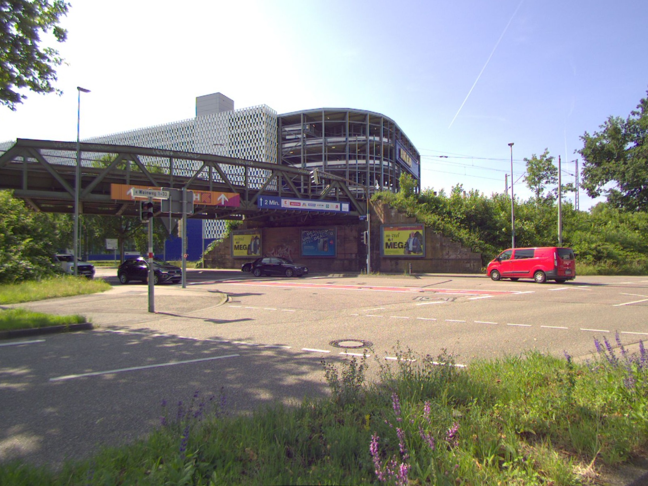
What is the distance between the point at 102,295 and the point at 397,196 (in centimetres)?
2845

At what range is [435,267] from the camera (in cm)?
3451

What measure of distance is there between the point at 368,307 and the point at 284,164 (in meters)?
23.7

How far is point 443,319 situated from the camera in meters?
9.43

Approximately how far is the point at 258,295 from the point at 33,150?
774 inches

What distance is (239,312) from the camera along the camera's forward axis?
10972mm

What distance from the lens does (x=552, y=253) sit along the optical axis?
21.8 m

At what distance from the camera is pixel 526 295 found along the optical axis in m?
14.9

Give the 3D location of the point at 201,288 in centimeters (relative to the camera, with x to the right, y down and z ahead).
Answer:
(-523, 186, 1684)

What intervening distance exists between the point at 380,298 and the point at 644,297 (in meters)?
8.98

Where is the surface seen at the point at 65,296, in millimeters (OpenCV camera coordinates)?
(-8825, 1751, 13384)

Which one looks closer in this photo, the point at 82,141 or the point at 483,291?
the point at 483,291

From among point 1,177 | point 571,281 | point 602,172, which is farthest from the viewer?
point 602,172

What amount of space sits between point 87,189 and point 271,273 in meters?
13.4

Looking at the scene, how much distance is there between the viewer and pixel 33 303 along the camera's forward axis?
1183cm

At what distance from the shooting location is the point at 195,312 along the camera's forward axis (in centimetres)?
1106

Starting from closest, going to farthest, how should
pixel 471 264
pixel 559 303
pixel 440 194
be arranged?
pixel 559 303 → pixel 471 264 → pixel 440 194

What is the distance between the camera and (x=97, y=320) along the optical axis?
941 cm

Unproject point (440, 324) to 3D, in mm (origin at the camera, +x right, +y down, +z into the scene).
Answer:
(2549, 1711, 8794)

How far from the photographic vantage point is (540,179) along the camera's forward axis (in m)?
43.0

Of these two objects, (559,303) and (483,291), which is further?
(483,291)

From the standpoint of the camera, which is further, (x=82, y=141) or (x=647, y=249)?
(x=647, y=249)

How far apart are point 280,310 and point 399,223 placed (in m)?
25.9
